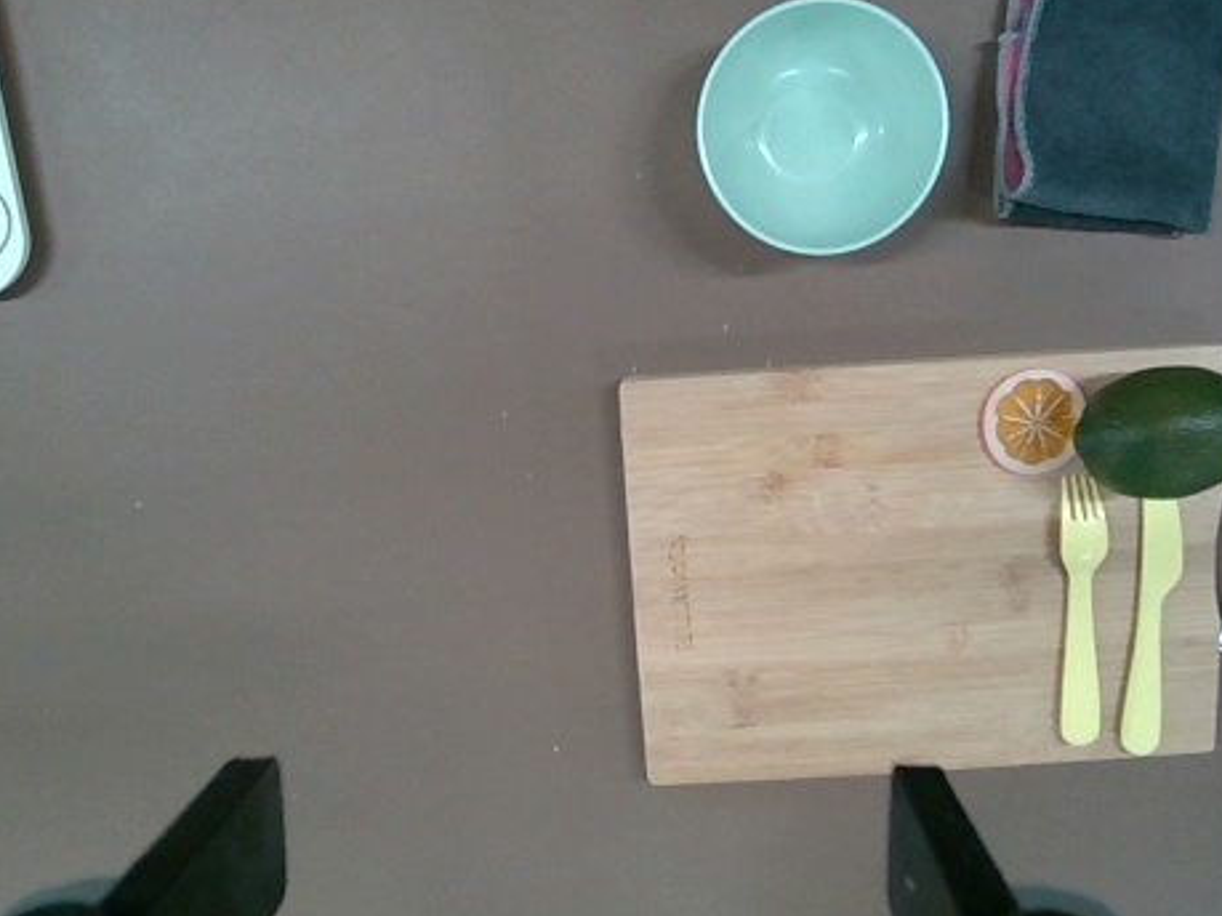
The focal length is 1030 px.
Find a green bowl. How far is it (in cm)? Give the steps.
Pixel: (826, 97)
Opposite edges: (732, 216), (915, 33)
Span in pixels = √((915 − 732)² + (216 − 33)²) = 259 px
True span ≈ 12.0 cm
Depth = focal length × true span / span in pixels = 1030 × 12.0 / 259 = 47.7 cm
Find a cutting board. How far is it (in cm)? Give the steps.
Pixel: (850, 584)
Opposite edges: (924, 363), (949, 767)
Span in pixels = √((949 − 924)² + (767 − 363)²) = 405 px
True span ≈ 23.7 cm
Depth = focal length × true span / span in pixels = 1030 × 23.7 / 405 = 60.3 cm
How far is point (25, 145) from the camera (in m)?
0.55
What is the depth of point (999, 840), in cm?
61.4
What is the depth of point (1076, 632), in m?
0.57
